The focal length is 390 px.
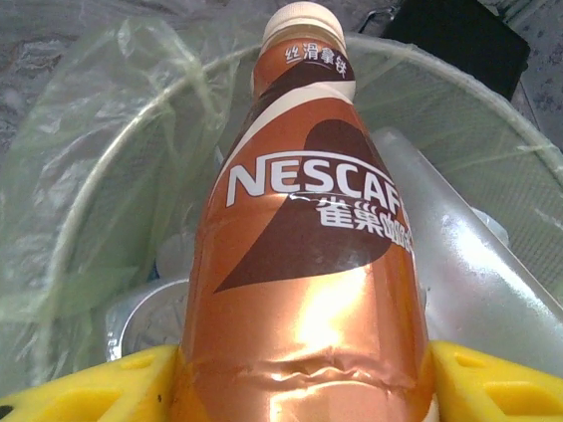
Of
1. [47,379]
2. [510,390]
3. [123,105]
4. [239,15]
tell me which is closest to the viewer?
[510,390]

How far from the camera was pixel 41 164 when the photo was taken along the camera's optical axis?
120 mm

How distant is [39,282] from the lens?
115mm

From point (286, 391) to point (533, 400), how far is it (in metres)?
0.045

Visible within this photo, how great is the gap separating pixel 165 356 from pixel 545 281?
219 millimetres

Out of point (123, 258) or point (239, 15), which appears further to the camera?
point (239, 15)

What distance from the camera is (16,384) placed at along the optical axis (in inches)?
4.21

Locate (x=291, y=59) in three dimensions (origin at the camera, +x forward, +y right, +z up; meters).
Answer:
(0.118, 0.003, 0.045)

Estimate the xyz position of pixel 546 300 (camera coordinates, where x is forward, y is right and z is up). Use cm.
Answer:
(15.5, 10.9, -3.7)

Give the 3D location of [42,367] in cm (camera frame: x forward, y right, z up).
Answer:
(11.1, -6.8, -4.5)

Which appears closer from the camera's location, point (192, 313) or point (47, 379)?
point (192, 313)

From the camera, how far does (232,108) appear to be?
16.0cm

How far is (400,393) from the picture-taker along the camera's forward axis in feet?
0.216

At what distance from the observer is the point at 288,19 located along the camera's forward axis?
0.131 meters

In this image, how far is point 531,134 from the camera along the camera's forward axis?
7.99 inches

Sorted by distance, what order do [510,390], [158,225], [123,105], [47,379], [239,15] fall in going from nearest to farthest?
[510,390]
[47,379]
[123,105]
[158,225]
[239,15]

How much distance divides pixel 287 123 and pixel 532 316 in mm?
131

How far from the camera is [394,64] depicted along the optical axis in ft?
0.633

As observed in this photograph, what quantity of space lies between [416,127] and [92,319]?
0.191 metres

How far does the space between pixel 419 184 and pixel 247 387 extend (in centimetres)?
14.0

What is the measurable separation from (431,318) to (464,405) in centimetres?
9.2

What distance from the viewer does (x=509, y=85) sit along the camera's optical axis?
0.558 metres

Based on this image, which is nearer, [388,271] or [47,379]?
[388,271]
